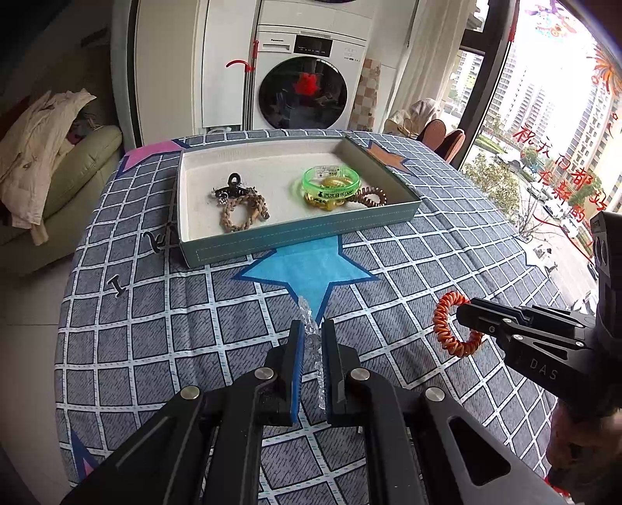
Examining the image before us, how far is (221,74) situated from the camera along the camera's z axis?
87.4cm

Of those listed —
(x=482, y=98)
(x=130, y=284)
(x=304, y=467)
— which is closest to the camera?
(x=304, y=467)

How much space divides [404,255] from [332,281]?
101 millimetres

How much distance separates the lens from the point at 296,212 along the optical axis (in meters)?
0.28

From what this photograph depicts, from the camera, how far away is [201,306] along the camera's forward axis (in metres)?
0.19

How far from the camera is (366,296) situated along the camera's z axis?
22.2cm

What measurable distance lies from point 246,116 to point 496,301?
1214 millimetres

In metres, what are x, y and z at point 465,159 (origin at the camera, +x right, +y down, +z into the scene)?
(0.877, -0.615, 1.085)

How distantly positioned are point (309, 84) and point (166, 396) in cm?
138.7

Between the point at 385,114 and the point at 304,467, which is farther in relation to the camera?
the point at 385,114

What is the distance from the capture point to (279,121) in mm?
1159

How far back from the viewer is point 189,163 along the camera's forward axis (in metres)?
0.31

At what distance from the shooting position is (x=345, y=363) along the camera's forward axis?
0.279 feet

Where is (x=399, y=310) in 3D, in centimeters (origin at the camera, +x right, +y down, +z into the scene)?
(8.3, 4.3, 21.7)

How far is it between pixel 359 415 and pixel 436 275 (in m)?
0.24

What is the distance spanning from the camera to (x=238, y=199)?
26.7cm

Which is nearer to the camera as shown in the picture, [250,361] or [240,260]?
[250,361]
